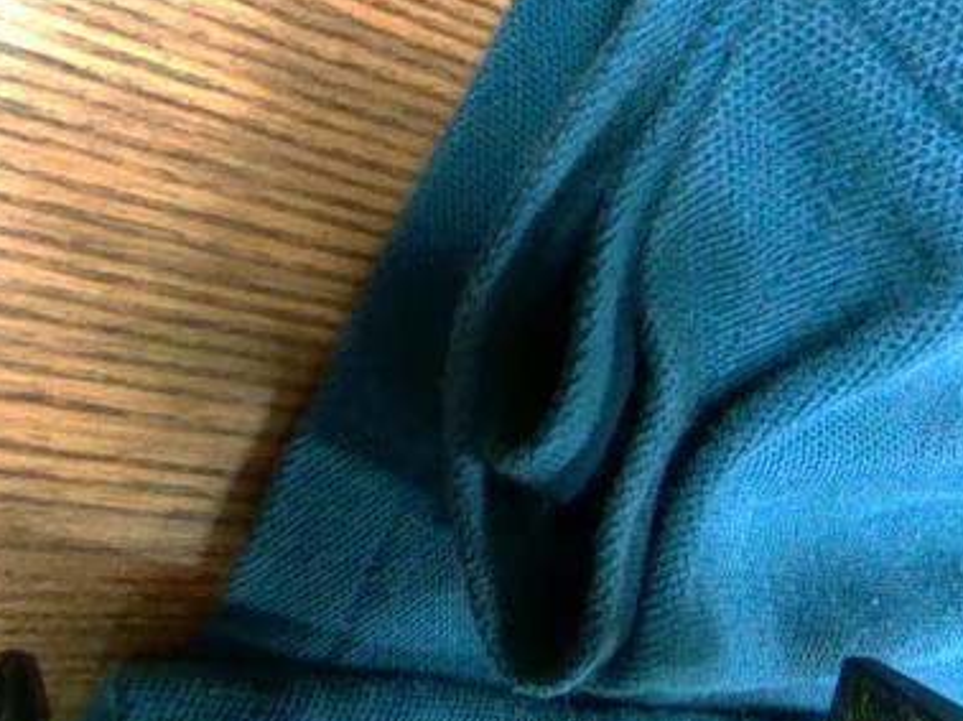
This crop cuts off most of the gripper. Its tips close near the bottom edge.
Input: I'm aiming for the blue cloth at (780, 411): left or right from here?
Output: right
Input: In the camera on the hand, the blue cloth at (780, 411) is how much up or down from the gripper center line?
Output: 0.026 m up
